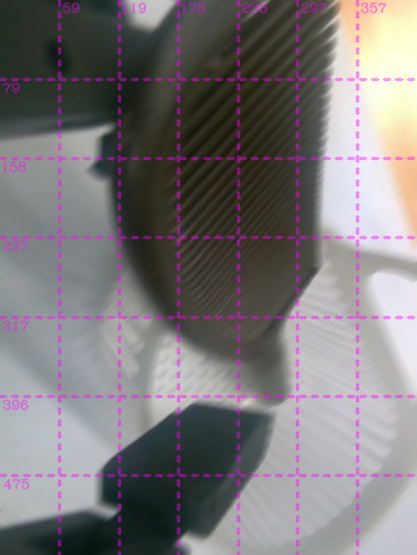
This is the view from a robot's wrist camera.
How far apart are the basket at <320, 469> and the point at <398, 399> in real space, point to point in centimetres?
roughly 5.3 centimetres
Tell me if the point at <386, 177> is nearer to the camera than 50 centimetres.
yes
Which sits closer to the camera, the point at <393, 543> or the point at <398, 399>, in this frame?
the point at <398, 399>
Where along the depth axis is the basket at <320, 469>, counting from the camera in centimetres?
roughly 17.9 centimetres
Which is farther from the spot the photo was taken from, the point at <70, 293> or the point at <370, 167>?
the point at <370, 167>
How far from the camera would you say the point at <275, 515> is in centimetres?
roughly 15.8 centimetres
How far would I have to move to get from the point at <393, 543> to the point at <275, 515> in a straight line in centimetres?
roughly 26.5 centimetres
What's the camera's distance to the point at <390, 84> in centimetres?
roughly 26.3 centimetres
